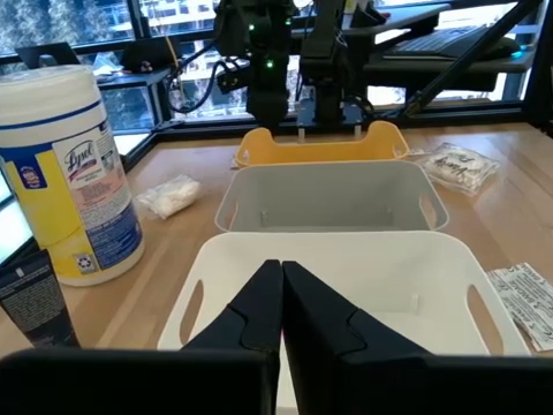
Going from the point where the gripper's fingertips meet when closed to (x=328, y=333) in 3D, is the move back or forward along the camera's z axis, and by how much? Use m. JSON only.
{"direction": "back", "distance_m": 0.044}

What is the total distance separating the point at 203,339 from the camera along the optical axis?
0.200ft

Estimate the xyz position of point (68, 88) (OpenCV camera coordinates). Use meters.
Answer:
(-0.180, -0.103, 0.307)

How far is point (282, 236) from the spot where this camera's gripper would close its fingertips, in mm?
182

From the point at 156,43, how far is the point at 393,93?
177.1cm

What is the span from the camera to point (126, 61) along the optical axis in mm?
2230

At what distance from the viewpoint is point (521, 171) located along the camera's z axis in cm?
54.7

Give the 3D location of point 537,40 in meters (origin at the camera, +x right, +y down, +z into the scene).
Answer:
(0.432, -0.277, 0.658)

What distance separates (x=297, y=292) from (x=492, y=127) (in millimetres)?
750

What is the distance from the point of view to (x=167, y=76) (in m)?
2.13

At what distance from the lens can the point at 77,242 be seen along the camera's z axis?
0.36 meters

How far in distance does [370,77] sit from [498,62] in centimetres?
27.5

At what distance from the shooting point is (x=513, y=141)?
641 millimetres

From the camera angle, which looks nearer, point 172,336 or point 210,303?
point 172,336

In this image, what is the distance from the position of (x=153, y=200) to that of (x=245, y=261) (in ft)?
0.86

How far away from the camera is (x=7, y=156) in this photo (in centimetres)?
30.5

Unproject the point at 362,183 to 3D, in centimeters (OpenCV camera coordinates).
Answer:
(9.2, -2.5, 41.4)

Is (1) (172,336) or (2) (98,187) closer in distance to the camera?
(1) (172,336)

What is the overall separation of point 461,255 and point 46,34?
13.132 ft

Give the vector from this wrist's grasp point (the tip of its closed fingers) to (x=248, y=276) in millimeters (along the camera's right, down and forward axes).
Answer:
(-24, 37, 198)

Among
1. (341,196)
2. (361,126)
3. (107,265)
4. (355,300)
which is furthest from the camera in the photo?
(361,126)

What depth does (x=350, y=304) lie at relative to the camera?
0.08 metres

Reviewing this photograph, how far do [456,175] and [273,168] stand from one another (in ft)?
0.85

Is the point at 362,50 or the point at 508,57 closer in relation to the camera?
the point at 508,57

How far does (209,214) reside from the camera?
0.50m

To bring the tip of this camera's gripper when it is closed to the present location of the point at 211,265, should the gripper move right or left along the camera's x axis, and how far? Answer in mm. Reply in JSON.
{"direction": "left", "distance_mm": 53}

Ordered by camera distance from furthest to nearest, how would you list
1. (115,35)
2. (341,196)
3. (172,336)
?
(115,35), (341,196), (172,336)
